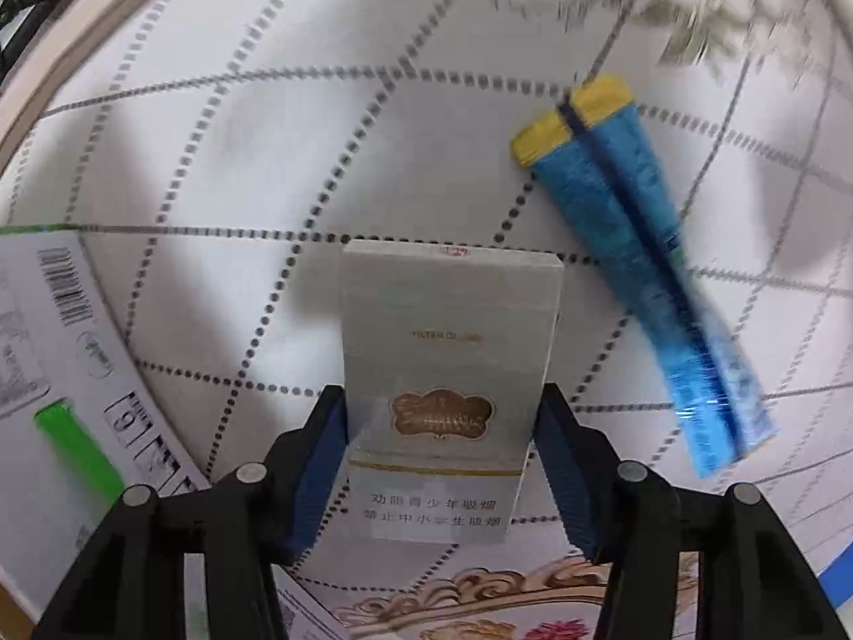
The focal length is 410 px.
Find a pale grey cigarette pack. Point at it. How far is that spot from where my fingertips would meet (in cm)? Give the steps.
Where the fingertips would meet: pixel (438, 391), depth ≈ 13.1 cm
Pale grey cigarette pack: pixel (449, 365), depth ≈ 10.4 cm
Ahead = object depth − fingertip depth = 10.4 − 13.1 = -2.7 cm
Right of the fingertips ≈ 0.3 cm
Down from the fingertips ≈ -1.4 cm
Distance = √(ahead² + right² + down²) = √((-2.7)² + 0.3² + (-1.4)²) = 3.1 cm
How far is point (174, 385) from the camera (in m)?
0.11
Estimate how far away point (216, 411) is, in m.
0.11
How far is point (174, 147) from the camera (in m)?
0.10
